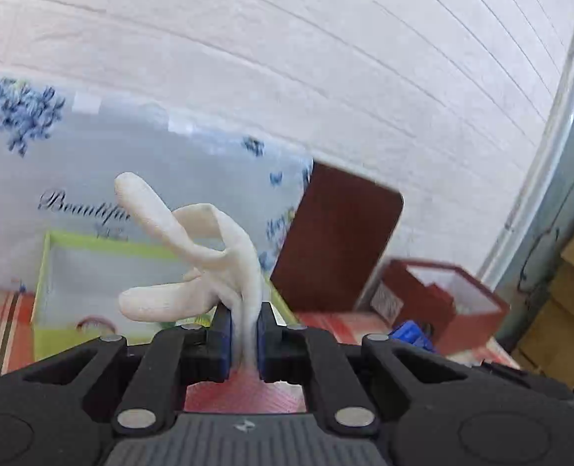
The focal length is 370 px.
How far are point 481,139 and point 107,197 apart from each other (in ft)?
2.22

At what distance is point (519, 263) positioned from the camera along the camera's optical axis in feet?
3.33

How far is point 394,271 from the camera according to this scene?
66.4 cm

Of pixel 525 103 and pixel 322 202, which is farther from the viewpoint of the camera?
pixel 525 103

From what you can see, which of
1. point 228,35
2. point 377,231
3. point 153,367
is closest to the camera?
point 153,367

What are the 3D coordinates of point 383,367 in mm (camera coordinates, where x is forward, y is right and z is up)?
(84, 24, -33)

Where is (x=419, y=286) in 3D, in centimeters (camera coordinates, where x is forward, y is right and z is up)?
(61.1, 23.2, -9.3)

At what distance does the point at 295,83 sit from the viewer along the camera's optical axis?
0.43 metres

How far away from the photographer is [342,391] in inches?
2.82

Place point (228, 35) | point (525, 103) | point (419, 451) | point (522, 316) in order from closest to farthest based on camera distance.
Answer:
point (419, 451)
point (228, 35)
point (525, 103)
point (522, 316)

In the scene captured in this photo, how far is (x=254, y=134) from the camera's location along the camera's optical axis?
445 millimetres

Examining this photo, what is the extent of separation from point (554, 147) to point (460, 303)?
503 millimetres

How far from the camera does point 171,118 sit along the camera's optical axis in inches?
14.65

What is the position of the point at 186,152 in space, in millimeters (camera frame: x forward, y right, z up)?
(392, -110, 89)

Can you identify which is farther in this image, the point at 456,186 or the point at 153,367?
the point at 456,186

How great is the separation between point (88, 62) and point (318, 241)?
1.279ft

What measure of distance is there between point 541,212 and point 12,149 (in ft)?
4.09

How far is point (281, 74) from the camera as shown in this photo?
42.0 cm

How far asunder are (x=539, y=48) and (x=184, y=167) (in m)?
0.83

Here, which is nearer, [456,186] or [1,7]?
[1,7]

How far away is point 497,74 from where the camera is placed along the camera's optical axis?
0.60 meters

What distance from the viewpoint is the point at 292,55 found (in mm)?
415

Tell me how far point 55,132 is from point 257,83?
23.7 centimetres
